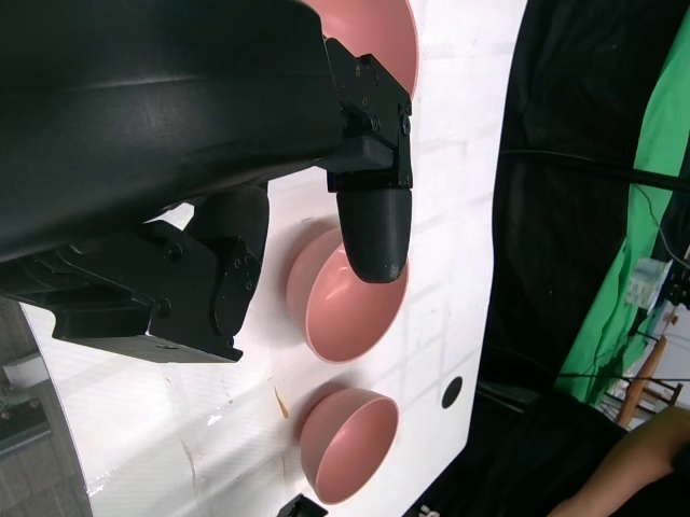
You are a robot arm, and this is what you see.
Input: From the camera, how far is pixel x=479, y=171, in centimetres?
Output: 52.3 centimetres
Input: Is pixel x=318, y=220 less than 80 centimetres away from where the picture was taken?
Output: yes
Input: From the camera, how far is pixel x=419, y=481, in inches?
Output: 28.4 inches
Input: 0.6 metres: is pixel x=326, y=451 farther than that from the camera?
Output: no
